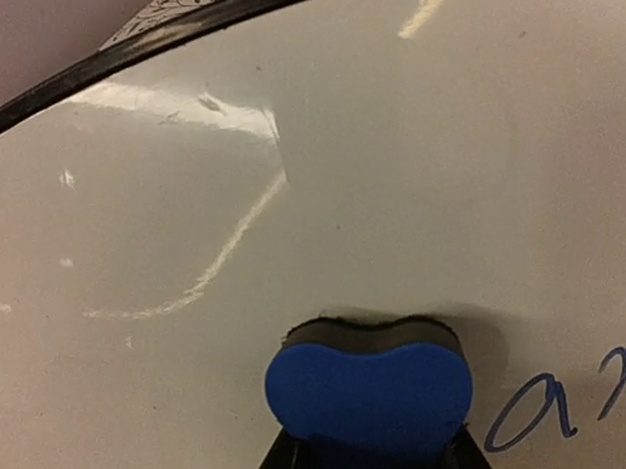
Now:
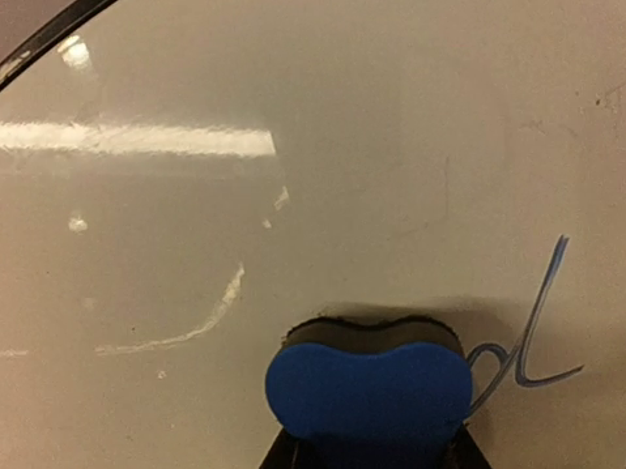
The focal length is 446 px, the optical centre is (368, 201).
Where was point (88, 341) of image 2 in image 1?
hidden
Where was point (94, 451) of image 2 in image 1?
hidden
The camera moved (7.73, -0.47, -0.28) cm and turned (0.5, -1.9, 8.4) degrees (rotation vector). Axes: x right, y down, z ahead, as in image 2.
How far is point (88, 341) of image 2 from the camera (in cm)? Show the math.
Same point in image 1: hidden, so can't triangulate
Estimated depth ≈ 9.9 cm
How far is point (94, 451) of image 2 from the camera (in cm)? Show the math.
Same point in image 1: hidden, so can't triangulate
Estimated depth ≈ 10.8 cm
